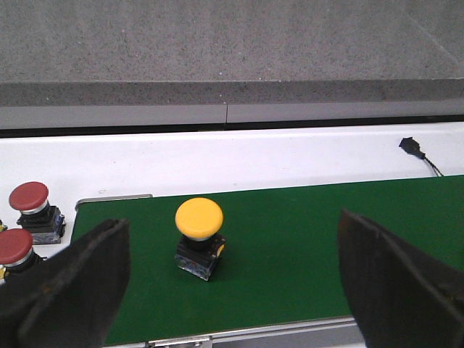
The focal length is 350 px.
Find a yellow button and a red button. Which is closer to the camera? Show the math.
Yellow button: pixel (199, 215), depth ~ 27.8 cm
Red button: pixel (27, 196), depth ~ 37.1 cm
Compare the depths: 27.8 < 37.1
Closer: yellow button
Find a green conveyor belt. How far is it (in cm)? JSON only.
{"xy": [276, 275], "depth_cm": 32.9}
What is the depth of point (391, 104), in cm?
59.1
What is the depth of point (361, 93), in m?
0.549
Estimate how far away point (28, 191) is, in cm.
37.5
